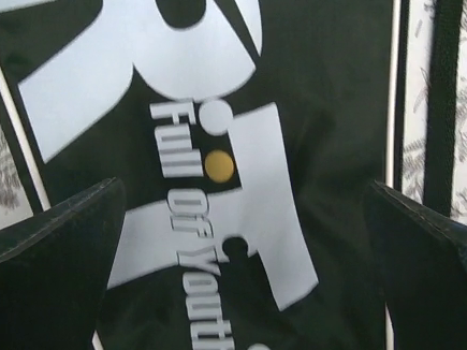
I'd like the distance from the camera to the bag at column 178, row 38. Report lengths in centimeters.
Around 17.7 cm.
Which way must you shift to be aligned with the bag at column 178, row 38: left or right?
Left!
